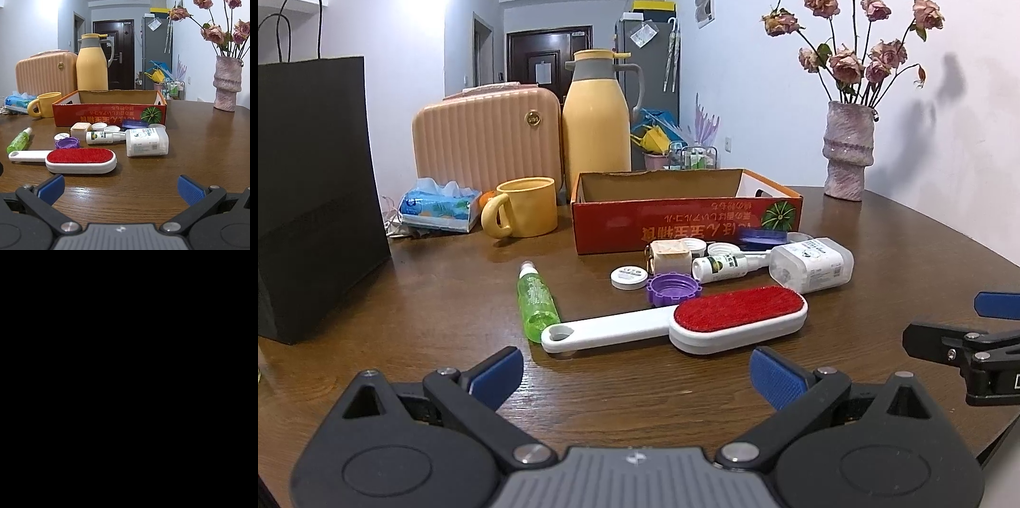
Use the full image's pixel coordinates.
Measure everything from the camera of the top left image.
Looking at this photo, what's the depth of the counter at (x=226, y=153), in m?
0.352
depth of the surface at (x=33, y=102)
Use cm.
55.4
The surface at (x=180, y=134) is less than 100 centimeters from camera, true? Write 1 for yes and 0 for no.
1
